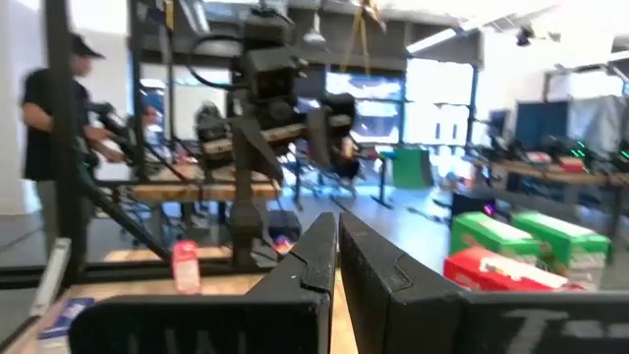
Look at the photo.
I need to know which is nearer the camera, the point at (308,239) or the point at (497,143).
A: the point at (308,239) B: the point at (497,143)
A
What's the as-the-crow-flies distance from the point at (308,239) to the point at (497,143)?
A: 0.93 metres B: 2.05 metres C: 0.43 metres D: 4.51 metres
D
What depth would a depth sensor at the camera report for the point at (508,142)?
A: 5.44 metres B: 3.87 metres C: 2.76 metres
B
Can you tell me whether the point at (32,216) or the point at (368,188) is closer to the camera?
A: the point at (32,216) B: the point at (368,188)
A
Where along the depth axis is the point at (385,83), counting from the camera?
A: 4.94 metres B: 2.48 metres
A
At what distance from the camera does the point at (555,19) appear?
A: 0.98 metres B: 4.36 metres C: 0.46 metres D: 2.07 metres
B
